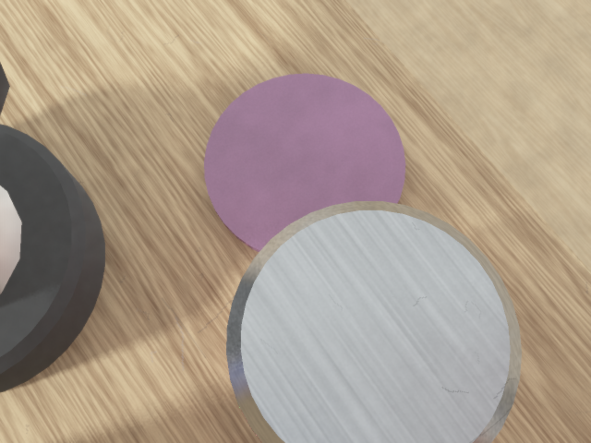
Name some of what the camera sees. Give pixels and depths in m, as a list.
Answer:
- coaster [299,154]: 0.296 m

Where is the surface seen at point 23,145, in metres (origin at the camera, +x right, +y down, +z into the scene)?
(-0.106, -0.030, 0.265)

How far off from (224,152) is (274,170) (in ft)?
0.077

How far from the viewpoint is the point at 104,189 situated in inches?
11.66

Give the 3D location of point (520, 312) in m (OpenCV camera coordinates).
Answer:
(0.092, 0.037, 0.278)

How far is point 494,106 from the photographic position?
1.275 m

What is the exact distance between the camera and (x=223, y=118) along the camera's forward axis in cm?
30.1

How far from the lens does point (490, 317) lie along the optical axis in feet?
0.550

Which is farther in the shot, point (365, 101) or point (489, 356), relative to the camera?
point (365, 101)

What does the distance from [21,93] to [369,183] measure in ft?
0.538

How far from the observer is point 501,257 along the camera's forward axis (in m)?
0.285

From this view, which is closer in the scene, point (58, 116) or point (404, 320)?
point (404, 320)

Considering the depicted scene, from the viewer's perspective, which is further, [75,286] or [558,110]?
[558,110]

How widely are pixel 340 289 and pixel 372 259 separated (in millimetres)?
11

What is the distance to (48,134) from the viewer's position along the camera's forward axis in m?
0.304

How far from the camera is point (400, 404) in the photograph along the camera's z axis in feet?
0.530

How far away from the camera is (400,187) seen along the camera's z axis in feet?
0.954

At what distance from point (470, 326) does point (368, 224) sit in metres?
0.036
